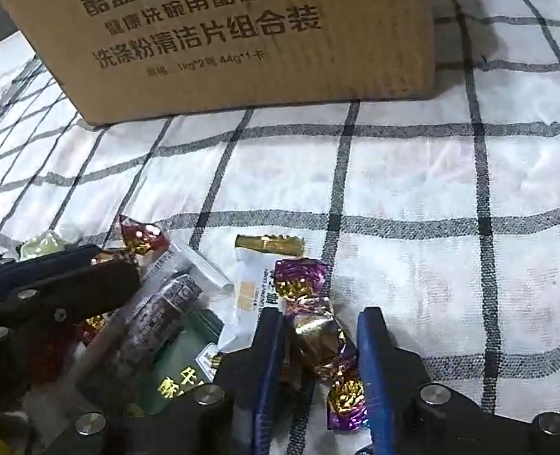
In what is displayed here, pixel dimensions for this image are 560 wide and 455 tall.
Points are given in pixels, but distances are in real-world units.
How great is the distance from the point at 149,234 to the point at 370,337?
0.355ft

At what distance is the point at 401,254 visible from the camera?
141 millimetres

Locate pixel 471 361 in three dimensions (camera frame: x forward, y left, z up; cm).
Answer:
(11.1, -6.0, -4.4)

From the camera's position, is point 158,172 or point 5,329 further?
point 158,172

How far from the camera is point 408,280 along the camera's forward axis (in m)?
0.134

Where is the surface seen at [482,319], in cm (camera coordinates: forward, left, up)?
(11.7, -6.6, -3.1)

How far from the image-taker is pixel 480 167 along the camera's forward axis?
149 mm

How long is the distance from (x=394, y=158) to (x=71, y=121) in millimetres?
260

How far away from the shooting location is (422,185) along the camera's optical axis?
6.05 inches

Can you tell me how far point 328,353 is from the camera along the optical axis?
114 millimetres

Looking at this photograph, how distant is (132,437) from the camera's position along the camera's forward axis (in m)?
0.068

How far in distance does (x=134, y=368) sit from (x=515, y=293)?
0.452 ft

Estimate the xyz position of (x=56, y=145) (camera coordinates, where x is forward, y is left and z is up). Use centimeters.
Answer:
(27.1, 17.5, 6.1)

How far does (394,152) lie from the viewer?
0.168 meters

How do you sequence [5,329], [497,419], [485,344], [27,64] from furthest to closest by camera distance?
[27,64] → [485,344] → [5,329] → [497,419]

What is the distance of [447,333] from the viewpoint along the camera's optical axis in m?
0.119

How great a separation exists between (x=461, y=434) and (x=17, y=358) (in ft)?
0.360

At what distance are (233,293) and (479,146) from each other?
0.121 meters

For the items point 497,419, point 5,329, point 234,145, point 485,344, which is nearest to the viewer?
point 497,419

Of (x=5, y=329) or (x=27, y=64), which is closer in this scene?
(x=5, y=329)

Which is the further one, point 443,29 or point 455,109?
point 443,29

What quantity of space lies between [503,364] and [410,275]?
0.046 metres

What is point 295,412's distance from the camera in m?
0.121
